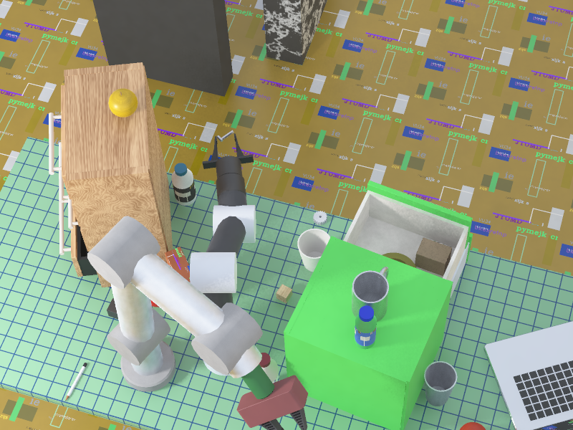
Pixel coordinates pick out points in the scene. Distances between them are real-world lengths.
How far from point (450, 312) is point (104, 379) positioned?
32.47 inches

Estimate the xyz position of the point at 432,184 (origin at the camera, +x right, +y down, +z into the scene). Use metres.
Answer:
(0.453, -0.095, 3.964)

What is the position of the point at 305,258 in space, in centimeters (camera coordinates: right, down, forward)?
(4.5, 10.2, 301.1)

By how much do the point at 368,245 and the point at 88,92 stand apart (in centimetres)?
72.3

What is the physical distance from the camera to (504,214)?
12.800ft

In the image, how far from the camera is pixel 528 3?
4315 mm

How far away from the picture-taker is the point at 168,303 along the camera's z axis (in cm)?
242.5

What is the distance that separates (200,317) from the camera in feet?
7.969

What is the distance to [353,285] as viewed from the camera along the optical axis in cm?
262.1

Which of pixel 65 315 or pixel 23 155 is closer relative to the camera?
pixel 65 315

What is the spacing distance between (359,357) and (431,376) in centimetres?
29.5

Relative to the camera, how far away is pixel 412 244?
293.0 cm

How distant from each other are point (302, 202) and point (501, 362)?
1.169 m

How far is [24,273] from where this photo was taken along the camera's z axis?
3099 mm

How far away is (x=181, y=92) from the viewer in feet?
13.681

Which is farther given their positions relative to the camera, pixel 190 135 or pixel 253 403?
pixel 190 135

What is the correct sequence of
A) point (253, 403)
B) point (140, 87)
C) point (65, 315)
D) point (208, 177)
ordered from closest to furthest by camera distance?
point (253, 403)
point (140, 87)
point (65, 315)
point (208, 177)

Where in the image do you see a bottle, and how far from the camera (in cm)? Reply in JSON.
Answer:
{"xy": [365, 327], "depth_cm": 256.9}
